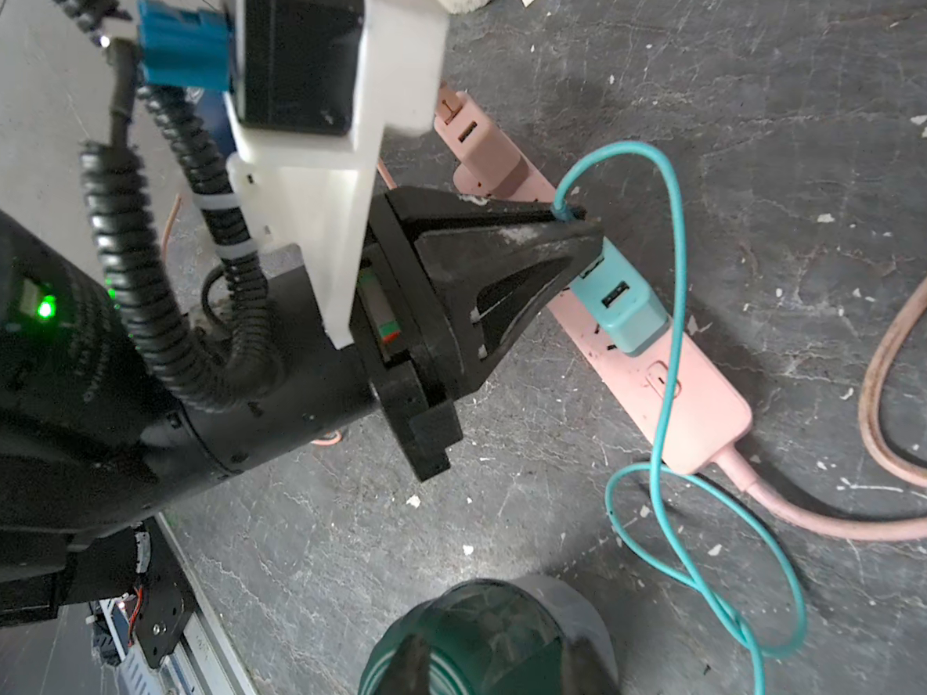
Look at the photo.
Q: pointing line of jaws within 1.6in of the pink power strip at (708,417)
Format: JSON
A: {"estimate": false}
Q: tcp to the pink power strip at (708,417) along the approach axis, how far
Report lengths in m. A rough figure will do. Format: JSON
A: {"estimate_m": 0.14}
